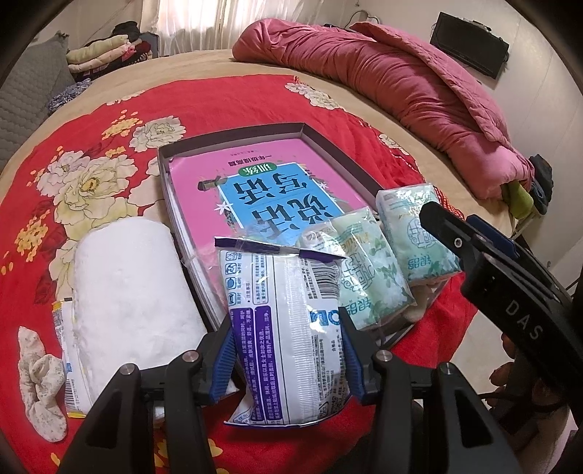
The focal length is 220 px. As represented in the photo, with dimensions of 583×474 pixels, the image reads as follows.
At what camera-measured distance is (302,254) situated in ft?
0.39

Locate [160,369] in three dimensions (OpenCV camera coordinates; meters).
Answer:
(-0.050, 0.045, 0.069)

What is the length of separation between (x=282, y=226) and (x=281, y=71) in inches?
32.28

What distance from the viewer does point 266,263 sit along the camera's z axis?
112 millimetres

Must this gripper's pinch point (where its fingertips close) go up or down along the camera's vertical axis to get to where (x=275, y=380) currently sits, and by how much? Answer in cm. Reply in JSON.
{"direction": "down", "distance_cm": 1.9}

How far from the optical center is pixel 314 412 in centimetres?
8.3

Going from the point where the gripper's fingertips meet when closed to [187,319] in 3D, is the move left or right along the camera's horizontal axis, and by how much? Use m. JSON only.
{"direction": "left", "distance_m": 0.053}

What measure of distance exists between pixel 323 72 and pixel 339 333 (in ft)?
3.16

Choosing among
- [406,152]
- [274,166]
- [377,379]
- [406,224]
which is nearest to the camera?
[377,379]

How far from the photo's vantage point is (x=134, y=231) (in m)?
0.12

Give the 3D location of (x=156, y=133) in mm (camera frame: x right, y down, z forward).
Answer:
(-234, -214, 300)

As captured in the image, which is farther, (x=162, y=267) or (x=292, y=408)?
(x=162, y=267)

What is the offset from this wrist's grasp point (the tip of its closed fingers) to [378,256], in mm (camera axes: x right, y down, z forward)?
(59, -34, 9)

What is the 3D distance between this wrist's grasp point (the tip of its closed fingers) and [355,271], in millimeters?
48

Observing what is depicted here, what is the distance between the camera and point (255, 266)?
0.362 ft

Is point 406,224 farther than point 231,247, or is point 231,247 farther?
point 406,224

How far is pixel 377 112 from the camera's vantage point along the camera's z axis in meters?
0.55

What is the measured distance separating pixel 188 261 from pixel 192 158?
0.17 m

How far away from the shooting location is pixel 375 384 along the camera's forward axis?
6.4cm

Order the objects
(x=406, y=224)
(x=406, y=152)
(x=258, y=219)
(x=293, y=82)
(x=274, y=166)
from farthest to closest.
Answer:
(x=293, y=82)
(x=406, y=152)
(x=274, y=166)
(x=258, y=219)
(x=406, y=224)

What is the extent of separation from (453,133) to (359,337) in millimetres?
584

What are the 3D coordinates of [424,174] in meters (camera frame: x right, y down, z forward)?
(0.270, -0.160, 0.367)

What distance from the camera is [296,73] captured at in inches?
26.48

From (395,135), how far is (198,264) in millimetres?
535

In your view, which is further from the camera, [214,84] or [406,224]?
[214,84]

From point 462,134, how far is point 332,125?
0.34 metres

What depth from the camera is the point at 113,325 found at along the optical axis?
0.264 feet
